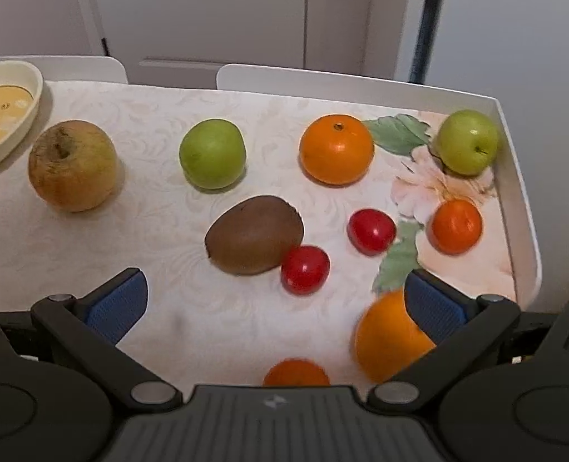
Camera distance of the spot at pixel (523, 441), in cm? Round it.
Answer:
About 5 cm.
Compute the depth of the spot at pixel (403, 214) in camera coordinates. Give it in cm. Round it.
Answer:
About 31 cm from the camera.
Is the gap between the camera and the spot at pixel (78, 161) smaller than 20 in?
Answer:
Yes.
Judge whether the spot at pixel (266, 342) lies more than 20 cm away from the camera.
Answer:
Yes.
